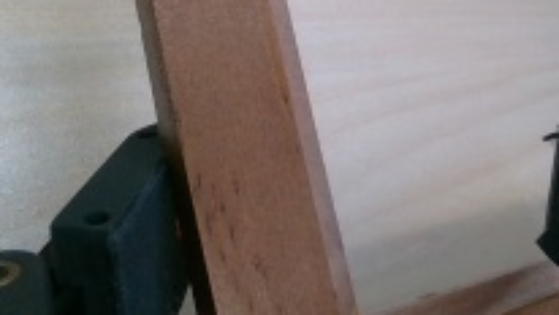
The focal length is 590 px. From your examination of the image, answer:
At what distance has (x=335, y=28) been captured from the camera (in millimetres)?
174

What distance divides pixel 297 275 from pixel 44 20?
96 mm

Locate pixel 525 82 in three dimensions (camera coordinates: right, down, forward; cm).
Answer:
(8.6, -2.6, 19.9)

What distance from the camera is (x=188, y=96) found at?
7.8cm

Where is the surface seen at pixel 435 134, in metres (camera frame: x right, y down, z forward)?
(0.047, -0.007, 0.173)

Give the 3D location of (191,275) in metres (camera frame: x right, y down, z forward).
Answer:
(-0.011, 0.015, 0.078)

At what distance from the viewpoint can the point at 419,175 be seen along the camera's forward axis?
0.538ft

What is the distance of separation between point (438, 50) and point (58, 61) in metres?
0.115

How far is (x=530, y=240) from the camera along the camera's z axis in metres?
0.170

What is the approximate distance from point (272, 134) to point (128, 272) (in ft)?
0.084

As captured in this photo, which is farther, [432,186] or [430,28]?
[430,28]

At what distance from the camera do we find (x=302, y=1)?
0.172 meters

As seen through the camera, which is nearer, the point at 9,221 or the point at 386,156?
the point at 9,221

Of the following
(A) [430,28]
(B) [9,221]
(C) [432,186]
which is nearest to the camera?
(B) [9,221]

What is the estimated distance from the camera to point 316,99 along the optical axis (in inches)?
6.29

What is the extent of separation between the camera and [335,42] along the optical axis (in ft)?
0.562

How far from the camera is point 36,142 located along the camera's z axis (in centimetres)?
12.8

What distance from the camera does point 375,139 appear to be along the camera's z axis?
163 mm

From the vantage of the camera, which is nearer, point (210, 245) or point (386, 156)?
point (210, 245)

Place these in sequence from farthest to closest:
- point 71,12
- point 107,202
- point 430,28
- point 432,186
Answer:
point 430,28 → point 432,186 → point 71,12 → point 107,202

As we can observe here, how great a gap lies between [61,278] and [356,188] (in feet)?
0.316

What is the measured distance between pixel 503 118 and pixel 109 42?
0.123 meters
